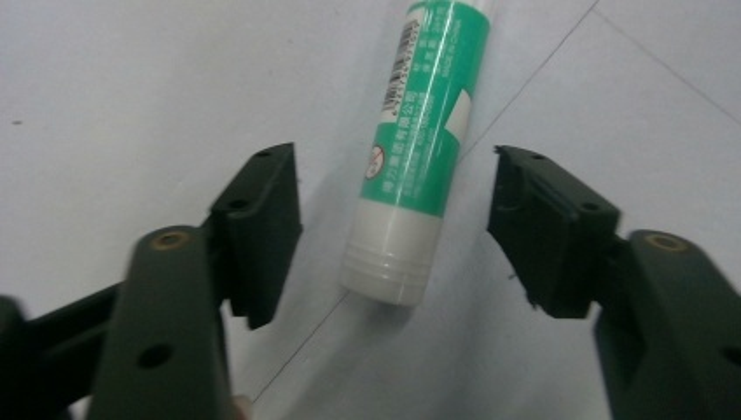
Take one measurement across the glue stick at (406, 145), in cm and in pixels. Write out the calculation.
Physical size ≈ 2.3 cm
Edges: (374, 137), (456, 159)
Size in pixels = √((456 - 374)² + (159 - 137)²) = 85 px
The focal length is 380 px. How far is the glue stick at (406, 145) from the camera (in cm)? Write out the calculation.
Distance from the camera = focal length × physical size / size in pixels = 380 × 2.3 / 85 = 10.3 cm
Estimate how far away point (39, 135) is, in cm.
12.8
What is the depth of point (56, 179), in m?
0.127
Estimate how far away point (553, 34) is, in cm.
11.9
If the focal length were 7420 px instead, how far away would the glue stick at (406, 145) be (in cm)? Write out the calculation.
Distance from the camera = focal length × physical size / size in pixels = 7420 × 2.3 / 85 = 200.8 cm
